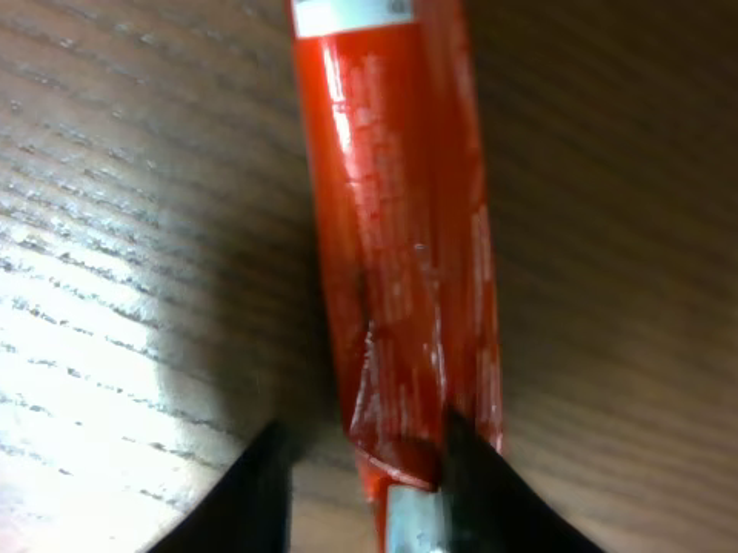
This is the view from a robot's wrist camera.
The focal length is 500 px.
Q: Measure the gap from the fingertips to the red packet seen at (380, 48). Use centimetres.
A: Roughly 7.1 cm.
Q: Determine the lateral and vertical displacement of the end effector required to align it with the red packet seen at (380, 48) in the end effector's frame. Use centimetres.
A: Right by 0.4 cm, then up by 7.1 cm.
